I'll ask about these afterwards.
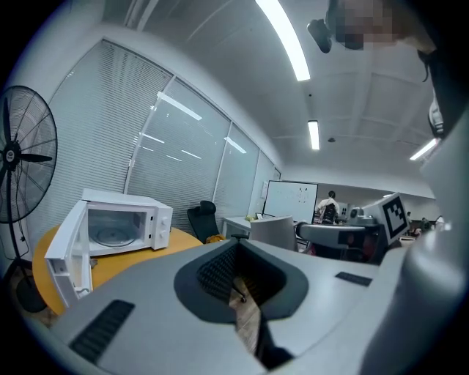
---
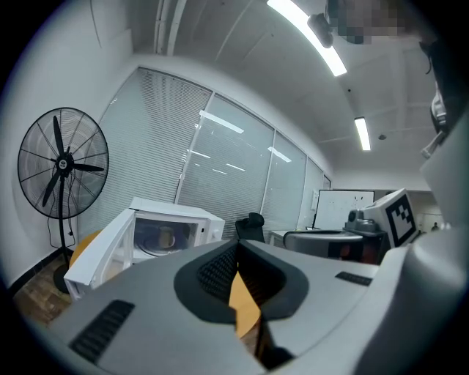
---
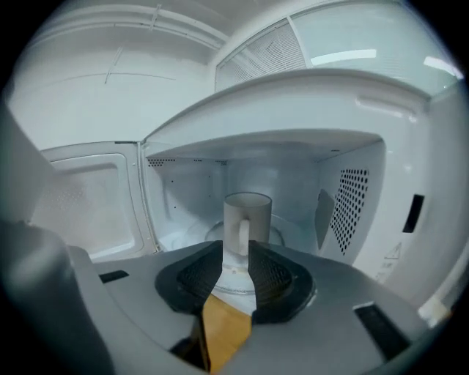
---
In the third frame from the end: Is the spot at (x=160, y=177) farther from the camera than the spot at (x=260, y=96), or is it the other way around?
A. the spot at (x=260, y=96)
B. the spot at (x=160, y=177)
A
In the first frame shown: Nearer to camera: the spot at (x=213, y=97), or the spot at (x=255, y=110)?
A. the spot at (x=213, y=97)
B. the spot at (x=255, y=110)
A
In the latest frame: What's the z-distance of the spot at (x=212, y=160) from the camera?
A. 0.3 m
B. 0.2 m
A
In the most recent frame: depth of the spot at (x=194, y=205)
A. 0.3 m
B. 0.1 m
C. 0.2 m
A
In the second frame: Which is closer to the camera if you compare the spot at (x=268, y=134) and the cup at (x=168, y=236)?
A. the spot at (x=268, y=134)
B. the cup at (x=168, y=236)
B
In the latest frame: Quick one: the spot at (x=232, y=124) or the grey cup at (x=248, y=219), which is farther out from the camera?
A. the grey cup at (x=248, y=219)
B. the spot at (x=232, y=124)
A
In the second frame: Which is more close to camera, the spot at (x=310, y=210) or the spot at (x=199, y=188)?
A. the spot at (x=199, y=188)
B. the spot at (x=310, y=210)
A
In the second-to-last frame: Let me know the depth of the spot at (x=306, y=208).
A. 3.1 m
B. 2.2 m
B
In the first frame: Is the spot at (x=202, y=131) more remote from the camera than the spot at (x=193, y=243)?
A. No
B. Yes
B
